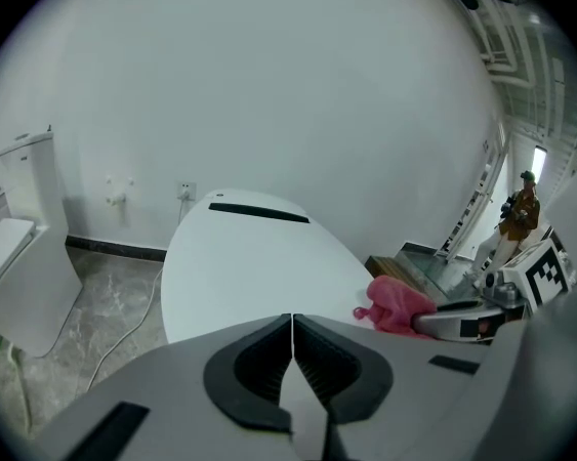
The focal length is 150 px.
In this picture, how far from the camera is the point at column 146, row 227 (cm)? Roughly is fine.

Depth: 63 centimeters.

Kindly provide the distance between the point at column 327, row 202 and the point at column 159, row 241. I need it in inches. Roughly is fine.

Around 36 inches.

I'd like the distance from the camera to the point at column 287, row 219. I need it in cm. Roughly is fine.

46 centimeters from the camera.

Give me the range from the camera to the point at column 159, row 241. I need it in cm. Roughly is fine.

68 centimeters, roughly.

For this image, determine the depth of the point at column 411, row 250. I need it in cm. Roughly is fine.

I'd say 126 centimeters.

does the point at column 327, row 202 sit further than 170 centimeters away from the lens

no

